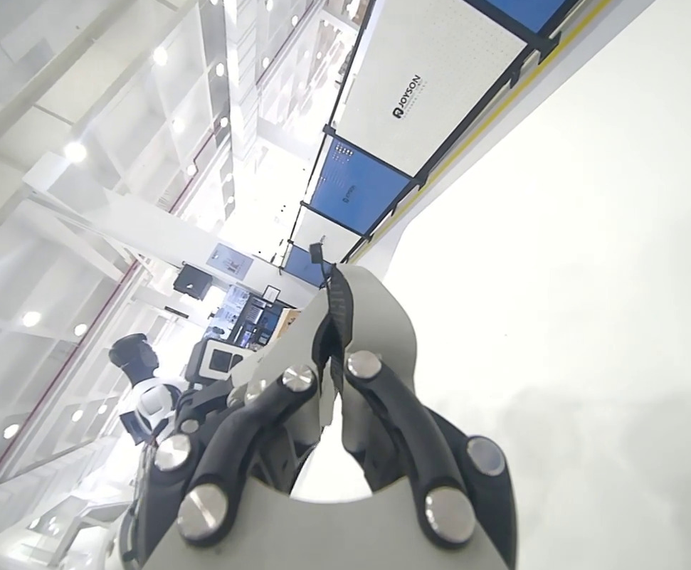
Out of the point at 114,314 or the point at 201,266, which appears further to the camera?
the point at 114,314

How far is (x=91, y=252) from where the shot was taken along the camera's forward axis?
6.01 meters

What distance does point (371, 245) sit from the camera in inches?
163.23

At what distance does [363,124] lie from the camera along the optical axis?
290.5 centimetres

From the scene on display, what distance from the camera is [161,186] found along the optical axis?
6.66 meters

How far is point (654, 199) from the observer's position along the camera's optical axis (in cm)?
20.2

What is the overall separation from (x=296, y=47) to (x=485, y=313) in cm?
910.7

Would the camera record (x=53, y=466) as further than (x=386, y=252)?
Yes

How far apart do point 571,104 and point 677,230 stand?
213mm

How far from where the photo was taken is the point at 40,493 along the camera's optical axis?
20.208ft

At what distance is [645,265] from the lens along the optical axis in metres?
0.19

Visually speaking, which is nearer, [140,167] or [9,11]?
[9,11]

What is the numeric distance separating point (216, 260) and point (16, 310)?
12.010ft

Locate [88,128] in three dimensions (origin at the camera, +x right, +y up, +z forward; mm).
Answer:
(-3999, 2461, 4930)

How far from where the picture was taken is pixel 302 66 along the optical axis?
752.9 cm

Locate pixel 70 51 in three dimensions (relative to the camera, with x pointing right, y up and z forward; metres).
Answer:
(-3.989, 3.397, 4.582)

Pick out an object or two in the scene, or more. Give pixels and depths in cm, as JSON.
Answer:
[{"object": "counter", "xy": [624, 255], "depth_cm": 20.3}]

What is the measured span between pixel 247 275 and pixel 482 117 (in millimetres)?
4079
